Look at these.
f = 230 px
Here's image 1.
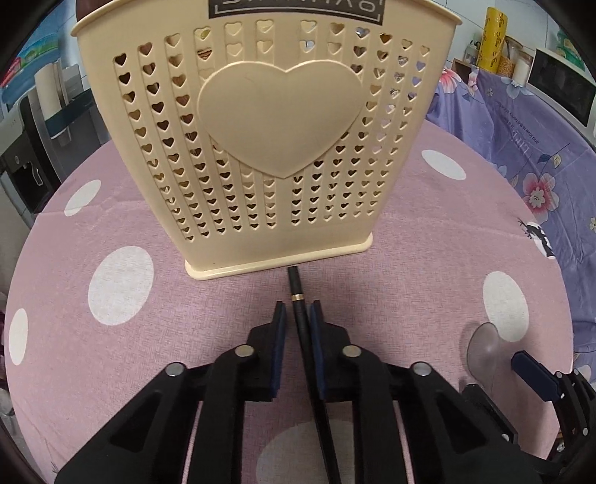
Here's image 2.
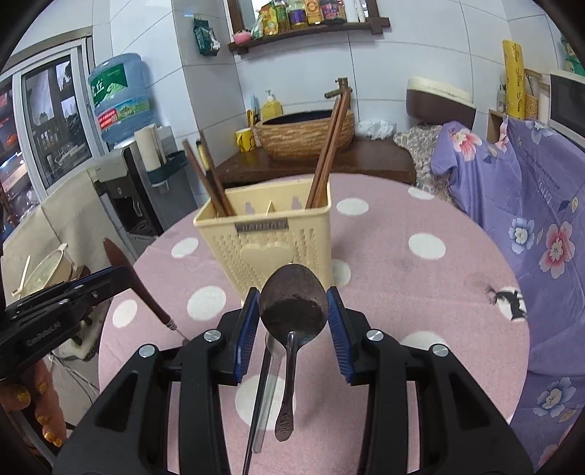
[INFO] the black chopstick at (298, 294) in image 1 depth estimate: 13.0 centimeters
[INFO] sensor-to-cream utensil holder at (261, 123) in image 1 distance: 6.8 centimeters
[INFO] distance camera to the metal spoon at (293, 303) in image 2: 10.4 centimeters
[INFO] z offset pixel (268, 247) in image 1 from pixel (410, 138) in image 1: 4.6 centimeters
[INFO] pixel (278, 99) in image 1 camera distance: 6.2 centimeters
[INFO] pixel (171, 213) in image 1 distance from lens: 9.2 centimeters
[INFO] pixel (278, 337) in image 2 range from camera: 10.8 centimeters
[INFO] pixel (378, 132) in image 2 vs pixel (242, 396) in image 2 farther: pixel (378, 132) in image 2
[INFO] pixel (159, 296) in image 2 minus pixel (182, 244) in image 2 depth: -12.2 centimeters
